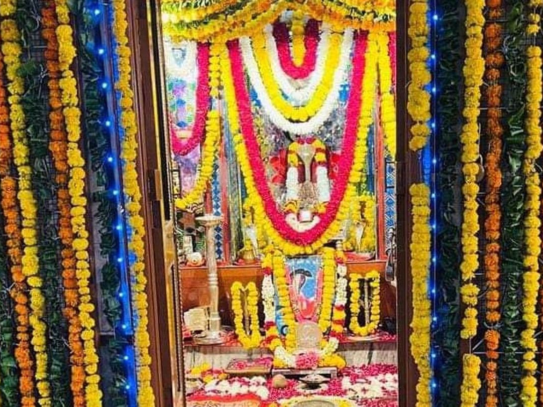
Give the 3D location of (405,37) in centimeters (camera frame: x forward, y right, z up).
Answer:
(231, 51, 63)

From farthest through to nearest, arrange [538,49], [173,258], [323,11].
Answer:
[323,11], [173,258], [538,49]

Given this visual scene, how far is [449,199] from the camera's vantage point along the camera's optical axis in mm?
2318

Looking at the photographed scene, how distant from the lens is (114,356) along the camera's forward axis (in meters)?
2.50

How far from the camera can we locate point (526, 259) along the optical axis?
228 centimetres

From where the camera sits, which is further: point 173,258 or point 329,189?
point 329,189

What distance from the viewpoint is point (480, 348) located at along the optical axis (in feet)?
7.88

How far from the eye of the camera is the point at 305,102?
4.58 m

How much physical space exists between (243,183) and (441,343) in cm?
258

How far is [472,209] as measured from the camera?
2270 millimetres

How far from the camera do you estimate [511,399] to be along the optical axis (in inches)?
93.6

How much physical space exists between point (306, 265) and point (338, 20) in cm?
179

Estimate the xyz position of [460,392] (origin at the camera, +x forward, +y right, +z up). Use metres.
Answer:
(2.42, 0.75, -0.75)

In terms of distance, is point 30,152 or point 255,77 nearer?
point 30,152

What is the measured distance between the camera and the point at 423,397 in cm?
248

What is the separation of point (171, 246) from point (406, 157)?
3.68 feet

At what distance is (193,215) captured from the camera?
4.78 meters

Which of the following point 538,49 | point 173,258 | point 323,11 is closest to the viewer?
point 538,49

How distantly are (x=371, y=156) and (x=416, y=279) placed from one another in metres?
2.38

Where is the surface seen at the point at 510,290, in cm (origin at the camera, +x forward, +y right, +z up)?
(232, 91, -33)

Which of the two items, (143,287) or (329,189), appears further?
(329,189)

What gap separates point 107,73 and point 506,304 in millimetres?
1765

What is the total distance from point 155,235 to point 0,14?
101 cm
